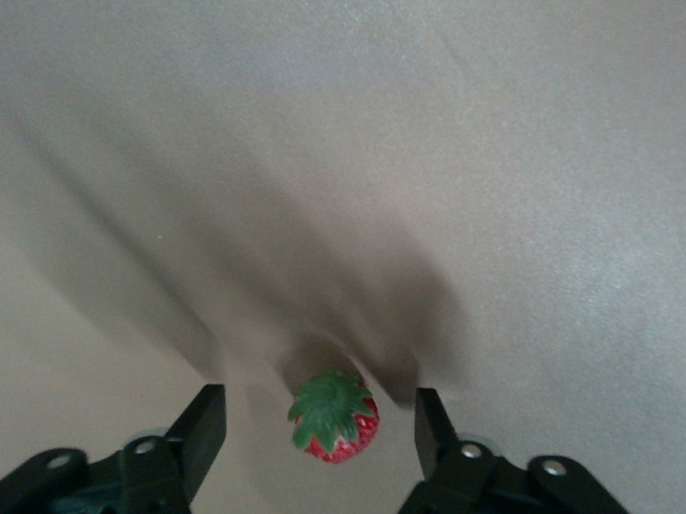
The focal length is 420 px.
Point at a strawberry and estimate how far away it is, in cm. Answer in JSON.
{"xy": [334, 412], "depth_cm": 13.7}
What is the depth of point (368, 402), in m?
0.14
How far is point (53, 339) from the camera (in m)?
0.18
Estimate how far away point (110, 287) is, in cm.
16.5
